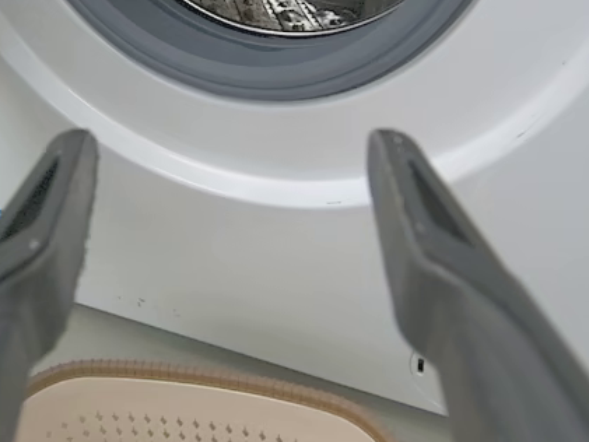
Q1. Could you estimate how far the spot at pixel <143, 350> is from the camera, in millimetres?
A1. The scene depth at the spot at pixel <143, 350> is 726 millimeters.

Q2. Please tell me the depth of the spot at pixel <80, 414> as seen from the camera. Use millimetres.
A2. The distance between the lens and the spot at pixel <80, 414> is 553 millimeters.

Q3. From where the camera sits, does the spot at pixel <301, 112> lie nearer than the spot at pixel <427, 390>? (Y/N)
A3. Y

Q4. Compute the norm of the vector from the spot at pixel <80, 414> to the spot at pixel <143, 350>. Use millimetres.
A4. A straight line from the spot at pixel <80, 414> to the spot at pixel <143, 350> would be 175 millimeters long.

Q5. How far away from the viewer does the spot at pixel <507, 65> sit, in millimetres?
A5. In camera coordinates, the spot at pixel <507, 65> has a depth of 418 millimeters.

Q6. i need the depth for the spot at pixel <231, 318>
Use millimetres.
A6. Along the camera's viewing axis, the spot at pixel <231, 318> is 656 millimeters out.

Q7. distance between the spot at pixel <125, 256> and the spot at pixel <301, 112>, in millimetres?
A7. The distance separating the spot at pixel <125, 256> and the spot at pixel <301, 112> is roughly 255 millimeters.

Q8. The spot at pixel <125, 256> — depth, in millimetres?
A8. The camera sees the spot at pixel <125, 256> at a depth of 651 millimeters.

